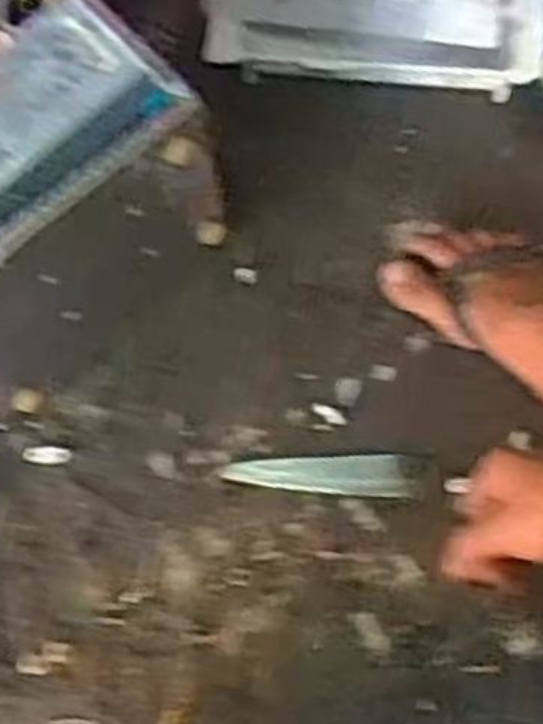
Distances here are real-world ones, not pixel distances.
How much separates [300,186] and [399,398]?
0.20m

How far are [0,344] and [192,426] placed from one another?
15.7 centimetres

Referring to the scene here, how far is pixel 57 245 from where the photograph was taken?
2.830ft

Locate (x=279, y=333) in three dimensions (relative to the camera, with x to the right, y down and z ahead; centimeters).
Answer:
(0.7, -2.1, 87.8)

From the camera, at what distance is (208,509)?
0.83 metres

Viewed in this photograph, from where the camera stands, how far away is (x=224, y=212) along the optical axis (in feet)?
2.88

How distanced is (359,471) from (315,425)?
0.05 meters

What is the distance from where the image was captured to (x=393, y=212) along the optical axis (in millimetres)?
917

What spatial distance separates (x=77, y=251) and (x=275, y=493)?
23.9cm

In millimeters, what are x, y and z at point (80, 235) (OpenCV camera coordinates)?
(-144, -94, 863)

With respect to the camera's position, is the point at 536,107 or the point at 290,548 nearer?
the point at 290,548

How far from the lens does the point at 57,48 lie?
75.9 cm

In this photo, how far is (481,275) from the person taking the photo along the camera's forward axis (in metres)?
0.84

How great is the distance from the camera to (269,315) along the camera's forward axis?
2.894 feet

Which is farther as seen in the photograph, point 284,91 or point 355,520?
point 284,91

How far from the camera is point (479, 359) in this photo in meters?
0.86

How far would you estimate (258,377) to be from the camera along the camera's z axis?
864 millimetres

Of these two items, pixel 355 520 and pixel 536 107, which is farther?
pixel 536 107

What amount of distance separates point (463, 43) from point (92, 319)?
1.211 feet

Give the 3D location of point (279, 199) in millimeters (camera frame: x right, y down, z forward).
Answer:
(8, -129, 911)

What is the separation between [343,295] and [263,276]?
66 mm
